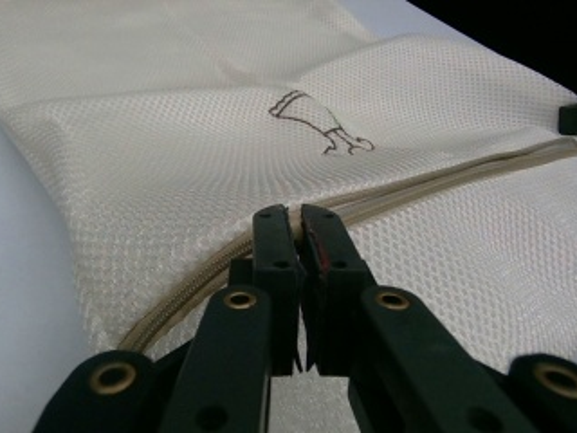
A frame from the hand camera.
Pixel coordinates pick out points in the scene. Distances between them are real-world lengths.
From the spot at column 64, row 352 to the spot at column 282, row 325 it is 132 mm.
Of the spot at column 282, row 325 and the spot at column 13, row 192, the camera is closer to the spot at column 282, row 325.
From where the picture was taken, the spot at column 64, row 352 is about 162 mm away.
